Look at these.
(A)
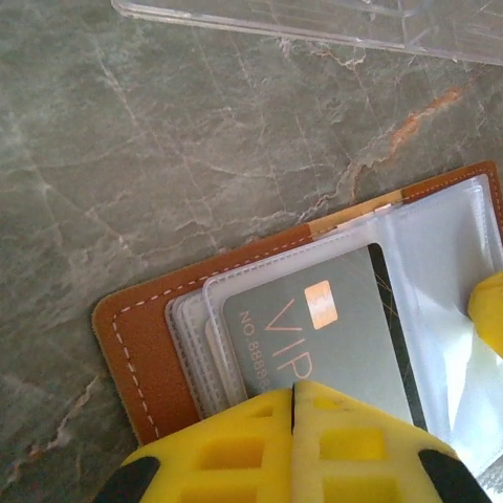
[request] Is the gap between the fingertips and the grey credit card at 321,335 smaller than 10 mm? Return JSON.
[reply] {"answer": false}
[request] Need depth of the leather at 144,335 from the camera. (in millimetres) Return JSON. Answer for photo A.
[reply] {"answer_mm": 85}
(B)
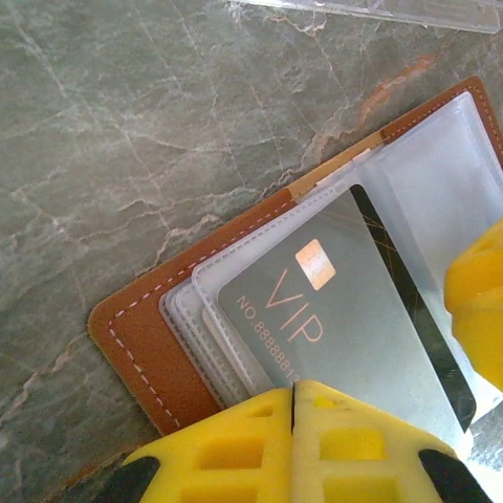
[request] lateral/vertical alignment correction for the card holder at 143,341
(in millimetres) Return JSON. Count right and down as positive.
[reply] {"right_mm": -32, "down_mm": -19}
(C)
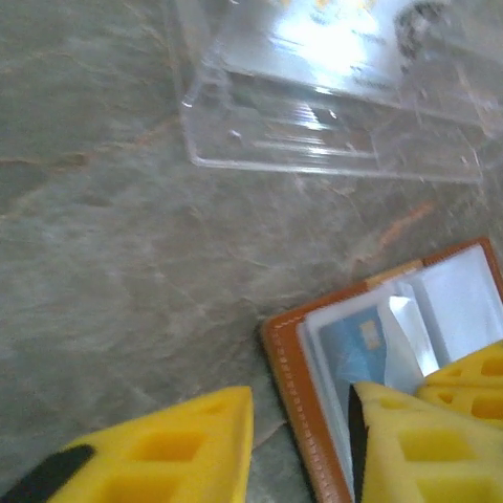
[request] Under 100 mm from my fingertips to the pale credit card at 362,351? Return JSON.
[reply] {"answer": true}
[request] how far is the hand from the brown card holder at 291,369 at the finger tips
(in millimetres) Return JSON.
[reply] {"answer_mm": 53}
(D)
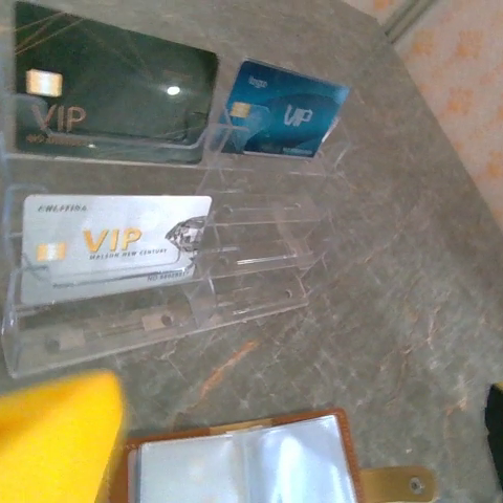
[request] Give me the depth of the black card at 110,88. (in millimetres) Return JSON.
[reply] {"answer_mm": 176}
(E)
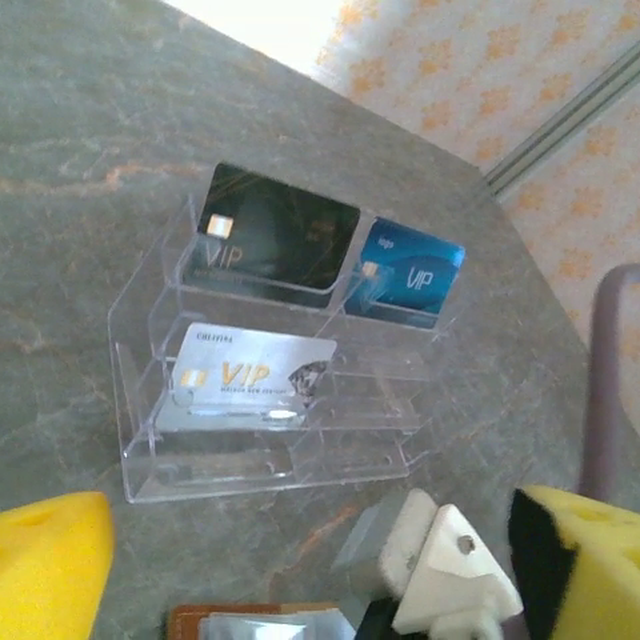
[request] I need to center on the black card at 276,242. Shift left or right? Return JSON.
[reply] {"answer": "left"}
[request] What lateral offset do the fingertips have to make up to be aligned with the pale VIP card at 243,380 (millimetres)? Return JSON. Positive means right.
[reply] {"right_mm": -32}
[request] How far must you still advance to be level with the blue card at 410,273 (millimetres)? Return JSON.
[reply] {"answer_mm": 226}
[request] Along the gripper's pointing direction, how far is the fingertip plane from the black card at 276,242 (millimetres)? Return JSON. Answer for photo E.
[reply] {"answer_mm": 172}
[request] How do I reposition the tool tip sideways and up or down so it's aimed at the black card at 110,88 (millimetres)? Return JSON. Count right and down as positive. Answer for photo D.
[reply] {"right_mm": -82, "down_mm": -59}
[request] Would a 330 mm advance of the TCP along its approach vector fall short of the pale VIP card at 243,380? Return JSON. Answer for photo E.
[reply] {"answer": false}
